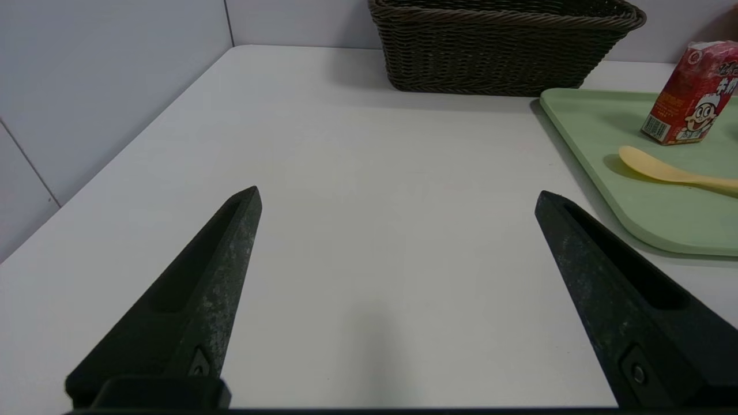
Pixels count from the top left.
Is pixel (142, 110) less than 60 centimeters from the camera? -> Yes.
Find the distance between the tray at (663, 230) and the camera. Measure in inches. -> Roughly 10.7 inches.
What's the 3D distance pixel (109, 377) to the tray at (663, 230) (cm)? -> Roughly 33.6 centimeters.
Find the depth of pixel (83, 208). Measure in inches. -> Roughly 11.0 inches.
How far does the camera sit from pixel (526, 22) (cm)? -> Roughly 37.4 centimeters.
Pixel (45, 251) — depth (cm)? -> Roughly 24.5 centimeters.
